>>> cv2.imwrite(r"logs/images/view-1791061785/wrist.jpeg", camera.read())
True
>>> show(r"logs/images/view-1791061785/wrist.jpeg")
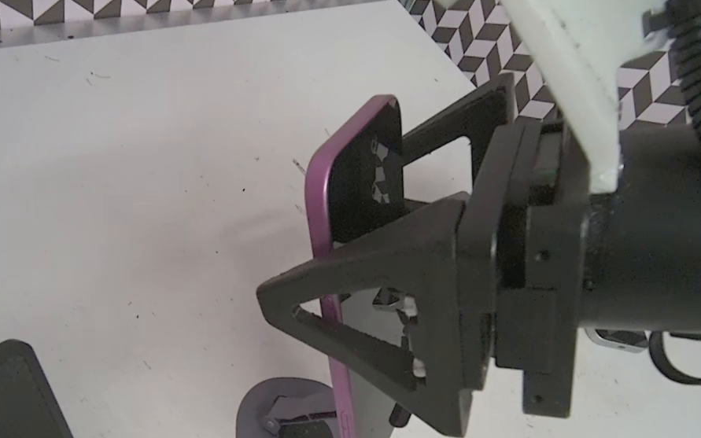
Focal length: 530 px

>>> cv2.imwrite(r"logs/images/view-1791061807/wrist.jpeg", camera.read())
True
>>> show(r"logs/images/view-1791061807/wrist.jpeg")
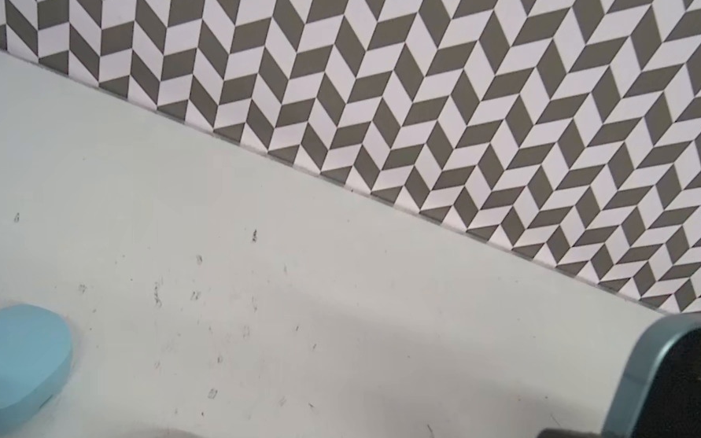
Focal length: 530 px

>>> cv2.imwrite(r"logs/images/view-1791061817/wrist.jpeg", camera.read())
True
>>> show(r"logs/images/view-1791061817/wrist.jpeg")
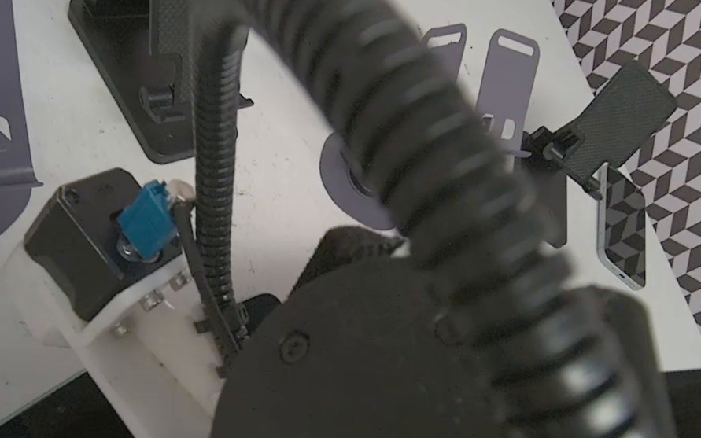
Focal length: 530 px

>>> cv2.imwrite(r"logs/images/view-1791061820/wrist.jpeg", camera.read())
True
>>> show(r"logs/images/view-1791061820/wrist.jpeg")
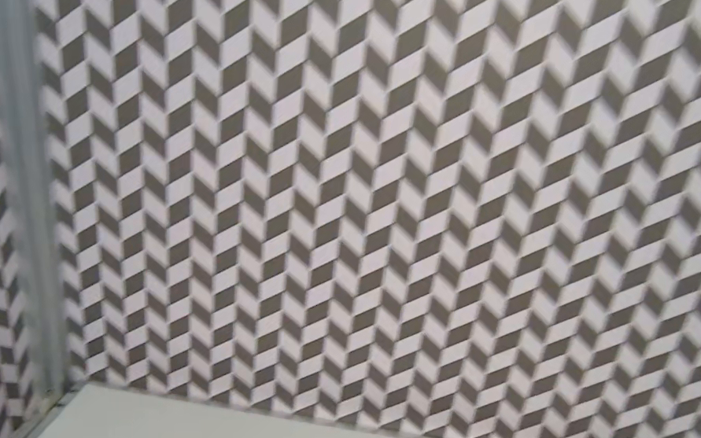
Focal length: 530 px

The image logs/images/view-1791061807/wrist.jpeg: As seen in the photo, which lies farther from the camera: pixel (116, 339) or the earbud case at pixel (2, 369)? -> pixel (116, 339)
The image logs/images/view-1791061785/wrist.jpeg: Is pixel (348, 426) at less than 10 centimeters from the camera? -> nope
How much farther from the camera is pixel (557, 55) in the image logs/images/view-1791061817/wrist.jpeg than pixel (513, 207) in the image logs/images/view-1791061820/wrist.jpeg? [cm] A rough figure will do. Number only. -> 24
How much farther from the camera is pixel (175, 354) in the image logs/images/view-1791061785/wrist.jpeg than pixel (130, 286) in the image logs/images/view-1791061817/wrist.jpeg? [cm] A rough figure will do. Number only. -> 15
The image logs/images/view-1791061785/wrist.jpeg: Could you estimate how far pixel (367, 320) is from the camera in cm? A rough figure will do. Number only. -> 20
